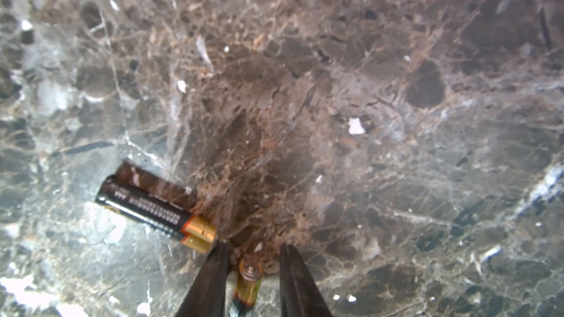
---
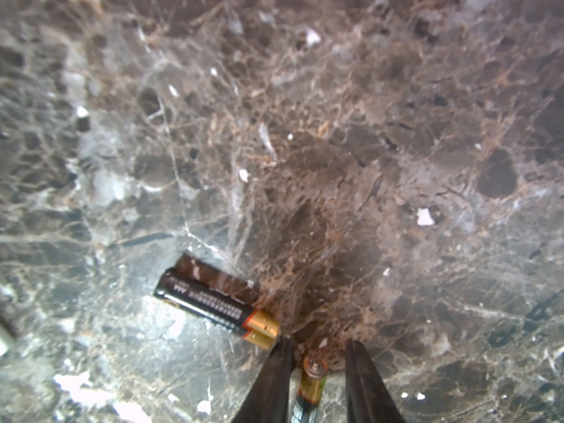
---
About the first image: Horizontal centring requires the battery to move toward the right.
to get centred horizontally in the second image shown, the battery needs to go right.
